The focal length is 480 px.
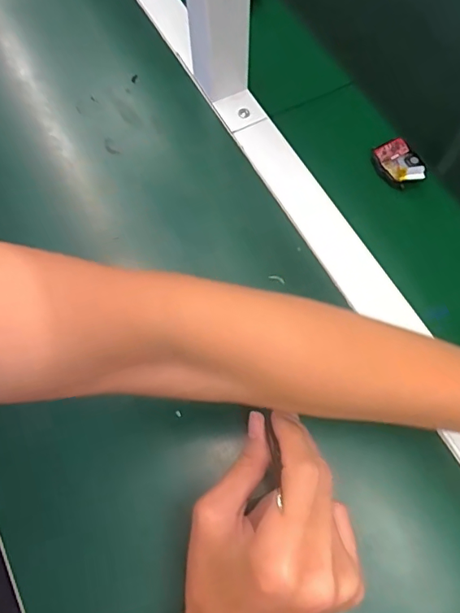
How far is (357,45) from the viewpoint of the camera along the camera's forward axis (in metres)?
0.741

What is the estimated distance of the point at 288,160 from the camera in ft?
1.469

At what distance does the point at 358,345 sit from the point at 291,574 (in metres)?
0.111

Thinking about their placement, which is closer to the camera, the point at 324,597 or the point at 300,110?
the point at 324,597

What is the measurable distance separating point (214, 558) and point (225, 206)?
276 mm

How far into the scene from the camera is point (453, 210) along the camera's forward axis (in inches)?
22.00

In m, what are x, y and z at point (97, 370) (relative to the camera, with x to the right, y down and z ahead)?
(-0.058, 0.028, 0.211)

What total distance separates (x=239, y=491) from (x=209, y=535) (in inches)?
1.09

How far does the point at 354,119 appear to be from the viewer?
1.646 ft

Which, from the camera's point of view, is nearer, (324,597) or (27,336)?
(27,336)

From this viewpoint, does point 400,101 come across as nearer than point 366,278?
No

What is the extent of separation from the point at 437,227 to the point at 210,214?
0.313 m

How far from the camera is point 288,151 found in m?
0.448

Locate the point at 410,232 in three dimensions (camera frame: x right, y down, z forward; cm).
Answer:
(22.2, -9.2, 59.3)

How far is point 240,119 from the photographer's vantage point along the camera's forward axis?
17.56 inches

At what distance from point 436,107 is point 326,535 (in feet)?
2.411

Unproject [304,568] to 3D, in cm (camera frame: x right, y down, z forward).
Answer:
(3.5, 12.3, 22.6)

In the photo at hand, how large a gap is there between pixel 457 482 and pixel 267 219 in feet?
0.806

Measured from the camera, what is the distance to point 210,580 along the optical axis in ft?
0.829

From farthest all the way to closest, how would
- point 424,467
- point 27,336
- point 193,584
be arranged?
point 424,467, point 193,584, point 27,336

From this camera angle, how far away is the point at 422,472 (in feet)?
1.095

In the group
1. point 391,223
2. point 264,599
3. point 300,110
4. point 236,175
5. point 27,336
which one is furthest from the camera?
point 391,223

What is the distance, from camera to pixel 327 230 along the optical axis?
0.448 metres
